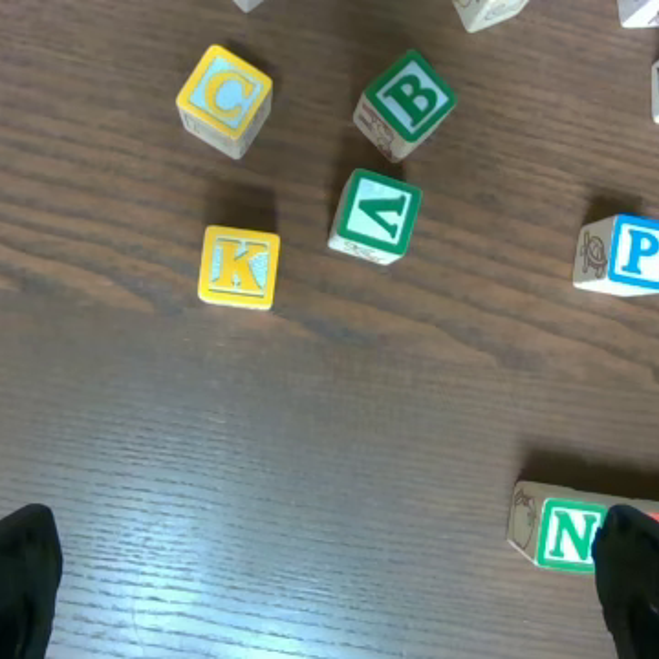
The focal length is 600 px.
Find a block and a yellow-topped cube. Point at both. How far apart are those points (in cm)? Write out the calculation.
Block: pixel (227, 94), depth ≈ 24.1 cm
Yellow-topped cube: pixel (238, 255), depth ≈ 24.0 cm
Gap in the image plane ≈ 6.6 cm
Depth gap = 24.1 - 24.0 = 0.1 cm
Total distance = √(gap in the image plane² + depth gap²) = √(6.6² + 0.1²) = 6.6 cm
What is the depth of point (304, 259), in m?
0.273
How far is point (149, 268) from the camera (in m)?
0.265
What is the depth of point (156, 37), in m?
0.267
